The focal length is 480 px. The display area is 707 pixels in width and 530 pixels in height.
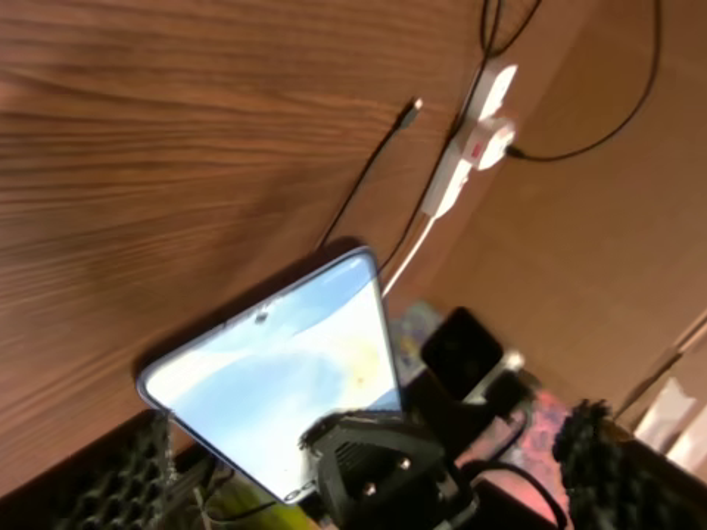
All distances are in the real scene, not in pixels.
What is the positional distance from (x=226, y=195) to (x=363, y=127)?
138mm

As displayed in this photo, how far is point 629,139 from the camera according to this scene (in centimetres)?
79.8

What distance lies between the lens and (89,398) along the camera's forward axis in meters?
0.298

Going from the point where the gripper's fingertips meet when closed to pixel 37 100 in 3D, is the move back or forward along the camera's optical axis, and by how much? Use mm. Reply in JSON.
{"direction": "forward", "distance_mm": 75}

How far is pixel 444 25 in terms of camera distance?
38.5 cm

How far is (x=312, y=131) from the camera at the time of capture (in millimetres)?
325

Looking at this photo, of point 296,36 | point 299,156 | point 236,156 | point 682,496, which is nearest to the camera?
point 682,496

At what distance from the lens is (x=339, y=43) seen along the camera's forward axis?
290 millimetres

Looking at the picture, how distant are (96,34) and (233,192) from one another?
128 mm

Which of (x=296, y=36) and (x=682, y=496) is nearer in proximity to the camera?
(x=682, y=496)

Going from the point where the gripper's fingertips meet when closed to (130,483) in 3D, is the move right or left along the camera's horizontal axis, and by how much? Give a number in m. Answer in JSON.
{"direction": "left", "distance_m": 0.035}

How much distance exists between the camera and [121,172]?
0.218 m

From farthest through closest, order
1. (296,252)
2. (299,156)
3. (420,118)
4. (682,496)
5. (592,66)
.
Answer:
(592,66) → (420,118) → (296,252) → (299,156) → (682,496)

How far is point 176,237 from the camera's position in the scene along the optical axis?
0.276m

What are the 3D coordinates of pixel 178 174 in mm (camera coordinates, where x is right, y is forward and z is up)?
(-90, 248, 47)

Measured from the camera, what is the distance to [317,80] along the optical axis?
0.294 m

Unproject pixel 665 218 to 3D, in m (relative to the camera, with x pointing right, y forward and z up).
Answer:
(0.524, 0.797, 0.078)

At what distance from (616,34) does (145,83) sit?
83.0 centimetres

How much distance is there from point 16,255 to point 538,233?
0.859m

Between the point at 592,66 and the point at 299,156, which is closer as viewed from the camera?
the point at 299,156

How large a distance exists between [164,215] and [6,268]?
0.256 feet

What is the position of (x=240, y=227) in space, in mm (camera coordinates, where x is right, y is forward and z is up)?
(-76, 323, 25)

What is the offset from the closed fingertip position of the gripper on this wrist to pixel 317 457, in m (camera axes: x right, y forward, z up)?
(-0.015, 0.107, -0.047)

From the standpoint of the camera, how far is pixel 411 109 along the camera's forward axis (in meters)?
0.420

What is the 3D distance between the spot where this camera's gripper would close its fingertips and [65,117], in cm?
16.6

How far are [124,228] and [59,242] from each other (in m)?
0.032

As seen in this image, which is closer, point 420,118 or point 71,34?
point 71,34
